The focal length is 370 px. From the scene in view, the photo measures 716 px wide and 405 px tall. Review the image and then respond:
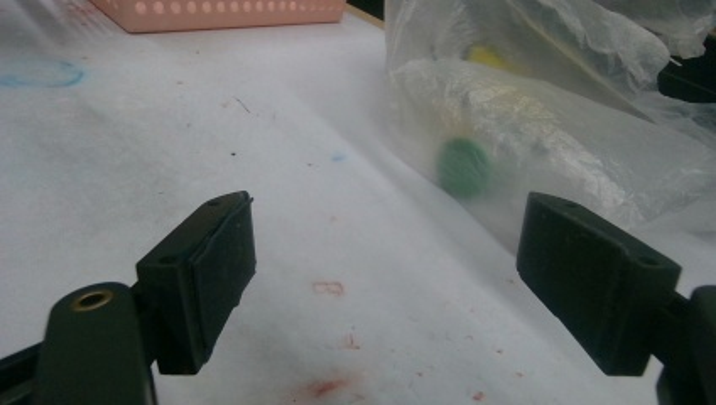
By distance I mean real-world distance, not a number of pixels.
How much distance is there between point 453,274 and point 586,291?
0.382ft

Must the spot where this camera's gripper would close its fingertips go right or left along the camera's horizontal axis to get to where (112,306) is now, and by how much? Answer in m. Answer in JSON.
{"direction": "left", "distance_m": 0.050}

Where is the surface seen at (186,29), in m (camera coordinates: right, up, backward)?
(-0.164, 0.166, -0.350)

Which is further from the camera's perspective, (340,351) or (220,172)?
(220,172)

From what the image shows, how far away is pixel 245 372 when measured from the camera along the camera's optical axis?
13.3 cm

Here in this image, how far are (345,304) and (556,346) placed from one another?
10.3 centimetres

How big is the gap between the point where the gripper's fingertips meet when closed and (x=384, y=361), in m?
0.068

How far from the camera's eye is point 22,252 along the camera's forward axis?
148 mm

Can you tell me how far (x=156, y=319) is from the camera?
6.7 cm

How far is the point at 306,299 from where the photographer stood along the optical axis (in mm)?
162

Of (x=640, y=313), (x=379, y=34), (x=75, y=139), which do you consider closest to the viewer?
(x=640, y=313)

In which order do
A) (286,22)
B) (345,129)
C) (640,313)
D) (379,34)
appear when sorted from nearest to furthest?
1. (640,313)
2. (345,129)
3. (286,22)
4. (379,34)

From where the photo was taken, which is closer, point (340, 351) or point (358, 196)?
point (340, 351)

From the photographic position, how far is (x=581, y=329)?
0.079m

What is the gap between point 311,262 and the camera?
0.178m

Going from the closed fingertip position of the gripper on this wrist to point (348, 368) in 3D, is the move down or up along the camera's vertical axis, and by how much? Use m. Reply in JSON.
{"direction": "down", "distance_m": 0.058}

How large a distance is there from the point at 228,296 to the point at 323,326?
0.254 ft

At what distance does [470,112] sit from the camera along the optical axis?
0.743 feet

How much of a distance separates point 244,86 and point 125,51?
0.101 metres

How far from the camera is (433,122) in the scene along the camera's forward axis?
0.247 metres

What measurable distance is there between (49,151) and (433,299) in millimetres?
214

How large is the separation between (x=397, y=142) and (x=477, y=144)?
6.8cm

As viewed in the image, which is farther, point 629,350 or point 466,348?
point 466,348

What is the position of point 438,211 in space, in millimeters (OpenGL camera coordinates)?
(50, -6, -229)

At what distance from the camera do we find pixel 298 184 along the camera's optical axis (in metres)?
0.218

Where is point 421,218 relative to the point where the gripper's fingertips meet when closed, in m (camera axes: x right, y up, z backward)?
(0.029, -0.003, -0.108)

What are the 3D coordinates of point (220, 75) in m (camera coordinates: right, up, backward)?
(-0.112, 0.104, -0.300)
